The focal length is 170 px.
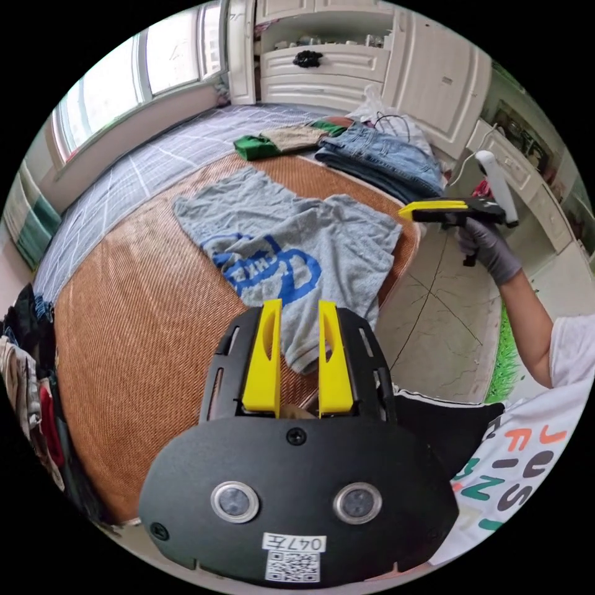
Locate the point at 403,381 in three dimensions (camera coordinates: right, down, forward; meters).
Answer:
(0.830, 0.619, 1.165)

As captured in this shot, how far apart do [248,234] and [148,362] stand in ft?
1.51

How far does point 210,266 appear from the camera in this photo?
1.478 ft

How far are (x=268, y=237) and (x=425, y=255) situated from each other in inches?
79.02

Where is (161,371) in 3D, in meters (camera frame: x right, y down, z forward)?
(-0.335, 0.166, 0.328)

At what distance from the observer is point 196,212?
550mm

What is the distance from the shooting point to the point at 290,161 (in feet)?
2.33

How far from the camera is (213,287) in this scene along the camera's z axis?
0.42 metres

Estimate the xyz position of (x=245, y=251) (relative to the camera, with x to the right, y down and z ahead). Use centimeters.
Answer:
(-15.0, -14.4, 46.3)

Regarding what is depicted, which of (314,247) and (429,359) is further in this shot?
(429,359)

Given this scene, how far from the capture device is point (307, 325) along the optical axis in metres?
0.39

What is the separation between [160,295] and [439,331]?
1985 millimetres

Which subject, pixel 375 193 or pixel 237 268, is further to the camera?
pixel 375 193

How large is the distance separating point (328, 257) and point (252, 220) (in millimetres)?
278

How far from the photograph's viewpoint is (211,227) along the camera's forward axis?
511 mm

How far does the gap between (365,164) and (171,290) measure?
88.1cm

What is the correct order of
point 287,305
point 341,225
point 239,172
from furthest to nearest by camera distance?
point 239,172 > point 341,225 > point 287,305

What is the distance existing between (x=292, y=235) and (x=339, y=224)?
0.529 feet

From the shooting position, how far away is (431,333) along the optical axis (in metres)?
1.33

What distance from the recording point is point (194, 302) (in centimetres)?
40.6

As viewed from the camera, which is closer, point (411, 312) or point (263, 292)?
point (263, 292)

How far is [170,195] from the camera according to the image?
61.4 cm

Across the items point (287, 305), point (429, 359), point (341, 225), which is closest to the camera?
point (287, 305)
